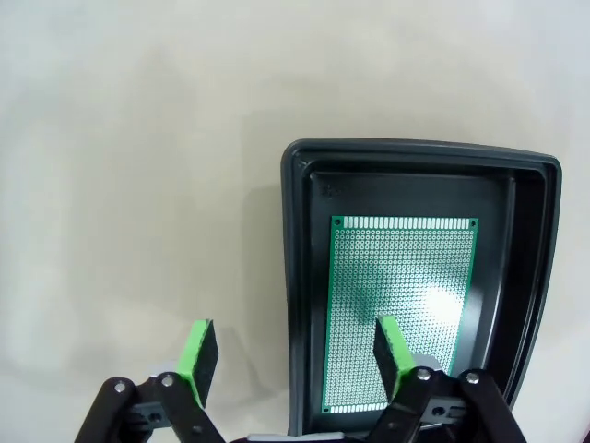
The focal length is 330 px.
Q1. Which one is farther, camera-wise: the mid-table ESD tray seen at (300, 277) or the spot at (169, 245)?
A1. the spot at (169, 245)

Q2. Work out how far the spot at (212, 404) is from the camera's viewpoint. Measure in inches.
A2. ~7.1 inches

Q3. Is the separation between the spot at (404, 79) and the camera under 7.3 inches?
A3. yes

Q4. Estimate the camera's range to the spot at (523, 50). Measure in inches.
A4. ~5.5 inches

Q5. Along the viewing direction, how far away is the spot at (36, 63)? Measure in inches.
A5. ~5.4 inches

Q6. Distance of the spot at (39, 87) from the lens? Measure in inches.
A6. ~5.5 inches

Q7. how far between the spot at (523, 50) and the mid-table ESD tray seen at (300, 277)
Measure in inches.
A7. ~7.0 inches

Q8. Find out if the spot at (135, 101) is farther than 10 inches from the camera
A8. no

